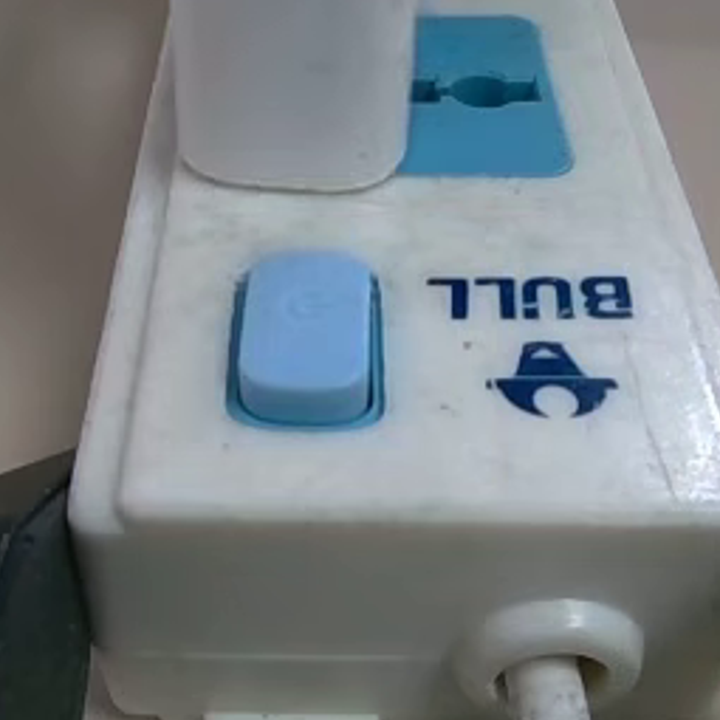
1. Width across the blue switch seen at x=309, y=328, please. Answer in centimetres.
about 1.2 cm
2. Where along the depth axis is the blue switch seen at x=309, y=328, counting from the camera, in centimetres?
about 9.3 cm
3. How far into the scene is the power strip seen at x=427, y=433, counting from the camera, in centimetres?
about 9.0 cm
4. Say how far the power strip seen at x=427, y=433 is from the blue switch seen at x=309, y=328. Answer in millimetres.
about 13 mm
